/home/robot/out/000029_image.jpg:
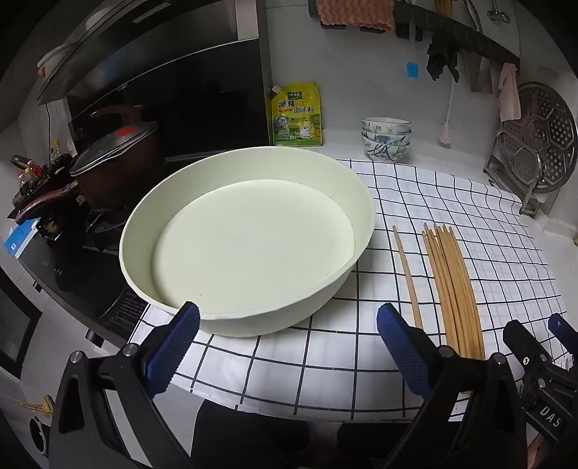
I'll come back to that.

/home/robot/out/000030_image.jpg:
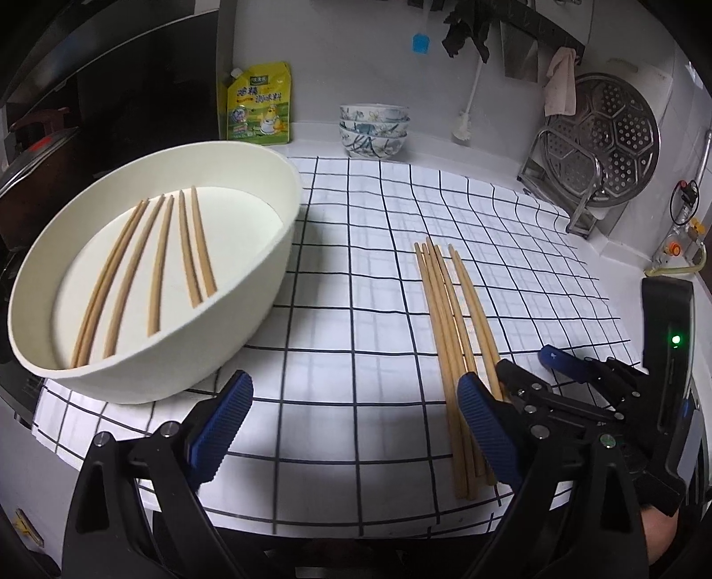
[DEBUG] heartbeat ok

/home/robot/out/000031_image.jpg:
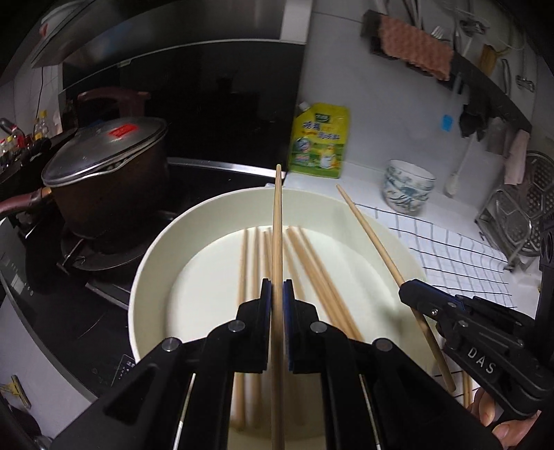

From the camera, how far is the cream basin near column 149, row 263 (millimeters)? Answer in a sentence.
I'd say 167 millimetres.
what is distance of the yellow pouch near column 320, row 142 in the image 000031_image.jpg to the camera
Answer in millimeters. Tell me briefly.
Roughly 455 millimetres from the viewpoint.
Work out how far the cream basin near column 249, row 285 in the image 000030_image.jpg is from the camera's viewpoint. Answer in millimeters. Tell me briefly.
Looks like 130 millimetres.
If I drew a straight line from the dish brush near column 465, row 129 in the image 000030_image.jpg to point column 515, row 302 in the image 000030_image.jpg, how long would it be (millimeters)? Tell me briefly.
About 420 millimetres, straight-line.
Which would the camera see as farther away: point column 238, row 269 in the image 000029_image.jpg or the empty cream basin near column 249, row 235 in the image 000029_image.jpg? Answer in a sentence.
That's the empty cream basin near column 249, row 235 in the image 000029_image.jpg.
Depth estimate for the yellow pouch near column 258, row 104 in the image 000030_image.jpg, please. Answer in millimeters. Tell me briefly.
401 millimetres.
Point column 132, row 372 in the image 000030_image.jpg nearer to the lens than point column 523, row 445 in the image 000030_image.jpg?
No.
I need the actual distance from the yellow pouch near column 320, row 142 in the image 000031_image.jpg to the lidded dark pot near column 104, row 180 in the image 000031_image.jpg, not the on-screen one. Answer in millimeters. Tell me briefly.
Approximately 436 millimetres.
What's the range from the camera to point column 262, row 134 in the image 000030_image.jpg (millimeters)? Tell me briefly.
Roughly 434 millimetres.
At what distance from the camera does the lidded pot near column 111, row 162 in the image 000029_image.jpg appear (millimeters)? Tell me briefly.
Around 237 millimetres.
